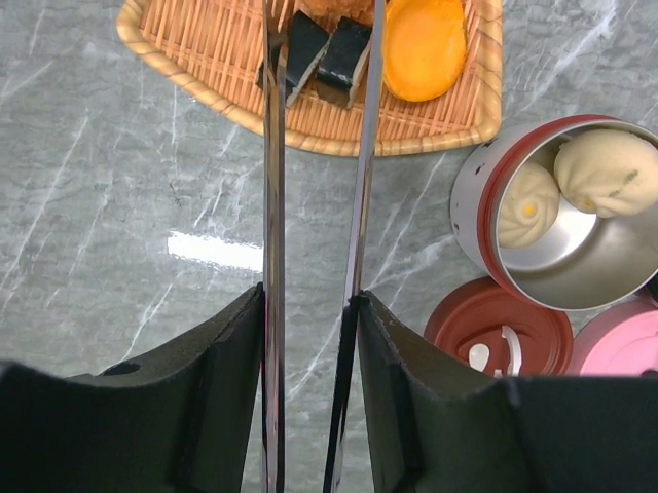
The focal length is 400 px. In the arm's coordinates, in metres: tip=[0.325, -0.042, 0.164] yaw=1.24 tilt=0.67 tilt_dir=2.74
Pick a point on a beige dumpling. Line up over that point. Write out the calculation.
Beige dumpling: pixel (607, 169)
Spot straight below the gripper: (308, 227)
Error right in the picture ≈ 0.161 m
Error up in the picture ≈ 0.047 m
Picture right, in the arm's axes = (cos(yaw), sin(yaw)) = (cos(1.24), sin(1.24)) = (0.325, 0.946)
Picture up, in the arm's axes = (-sin(yaw), cos(yaw)) = (-0.946, 0.325)
Move = error right × picture right + error up × picture up = 0.161 × (0.325, 0.946) + 0.047 × (-0.946, 0.325) = (0.008, 0.168) m
Goal = tip + move = (0.325, -0.042) + (0.008, 0.168) = (0.333, 0.126) m
Distance to move = √(0.008² + 0.168²) = 0.168 m
Already lined up (within 0.02 m)? 0.168 ≥ 0.02, so no
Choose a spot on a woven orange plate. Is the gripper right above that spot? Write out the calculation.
Woven orange plate: pixel (204, 43)
Spot straight below the gripper: (308, 227)
Error right in the picture ≈ -0.065 m
Error up in the picture ≈ 0.119 m
Picture right, in the arm's axes = (cos(yaw), sin(yaw)) = (cos(1.24), sin(1.24)) = (0.325, 0.946)
Picture up, in the arm's axes = (-sin(yaw), cos(yaw)) = (-0.946, 0.325)
Move = error right × picture right + error up × picture up = -0.065 × (0.325, 0.946) + 0.119 × (-0.946, 0.325) = (-0.134, -0.023) m
Goal = tip + move = (0.325, -0.042) + (-0.134, -0.023) = (0.191, -0.065) m
Distance to move = √((-0.134)² + (-0.023)²) = 0.136 m
Lined up (within 0.02 m)? 0.136 ≥ 0.02, so no
